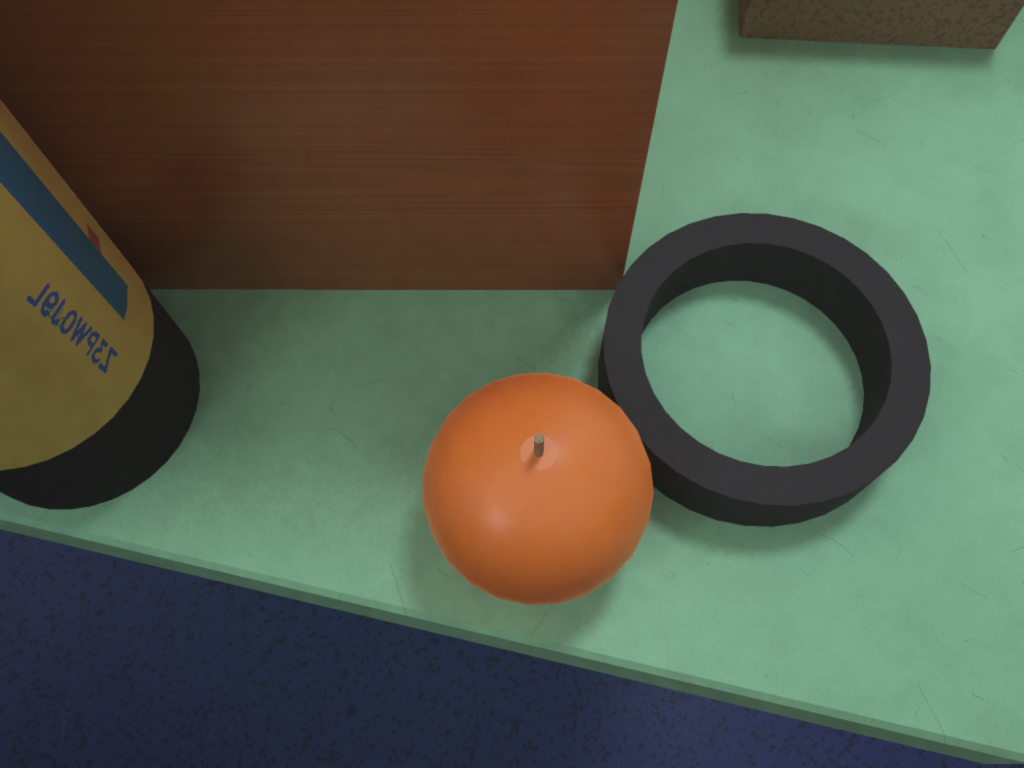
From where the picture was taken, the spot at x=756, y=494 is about 0.250 m away.
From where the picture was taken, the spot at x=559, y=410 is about 0.226 m away.
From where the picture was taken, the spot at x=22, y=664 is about 1.131 m away.
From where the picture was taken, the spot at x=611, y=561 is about 0.226 m away.
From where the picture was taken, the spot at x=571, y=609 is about 0.262 m away.
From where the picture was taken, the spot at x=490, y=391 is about 0.236 m away.
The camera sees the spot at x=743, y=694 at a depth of 0.253 m.
